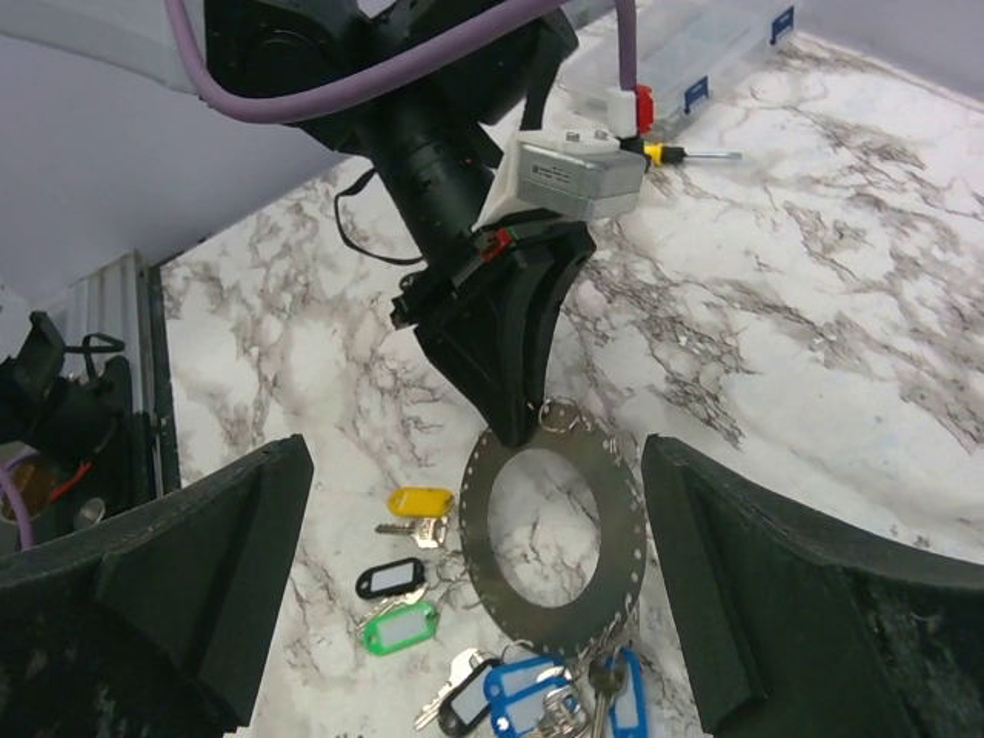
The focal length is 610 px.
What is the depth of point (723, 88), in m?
0.560
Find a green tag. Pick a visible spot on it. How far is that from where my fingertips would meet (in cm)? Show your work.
Where the fingertips would meet: pixel (472, 452), depth ≈ 14.9 cm
Green tag: pixel (411, 623), depth ≈ 37.2 cm
Ahead = object depth - fingertip depth = 37.2 - 14.9 = 22.3 cm
Right of the fingertips ≈ -4.7 cm
Down from the fingertips ≈ 13.5 cm
Distance = sqrt(ahead^2 + right^2 + down^2) = sqrt(22.3^2 + (-4.7)^2 + 13.5^2) = 26.5 cm
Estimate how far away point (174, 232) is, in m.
0.752
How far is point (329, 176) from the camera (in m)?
0.709
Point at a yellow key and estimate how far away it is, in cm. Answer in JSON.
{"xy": [411, 500], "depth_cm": 41.2}
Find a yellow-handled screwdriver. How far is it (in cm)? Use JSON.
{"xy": [664, 154], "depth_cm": 52.9}
